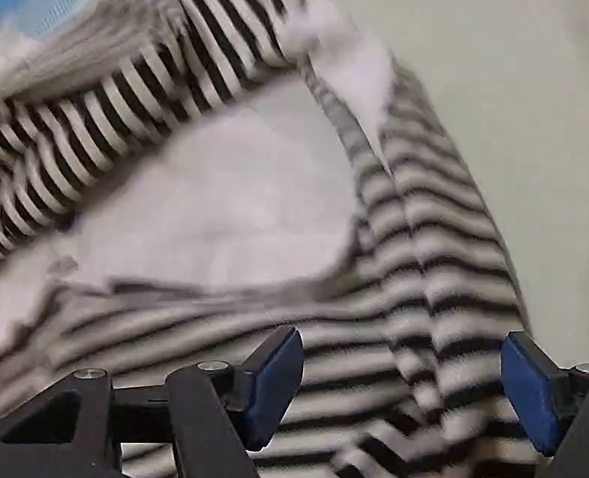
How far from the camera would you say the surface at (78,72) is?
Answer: The depth is 35.9 centimeters.
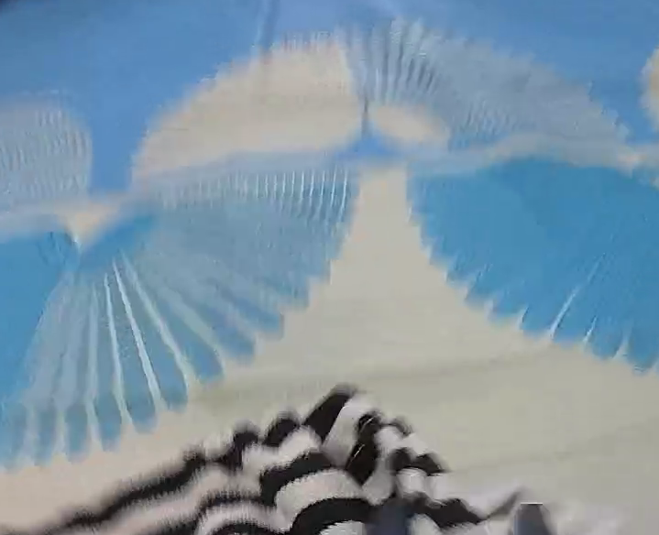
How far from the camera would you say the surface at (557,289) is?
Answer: The depth is 26.8 centimeters.
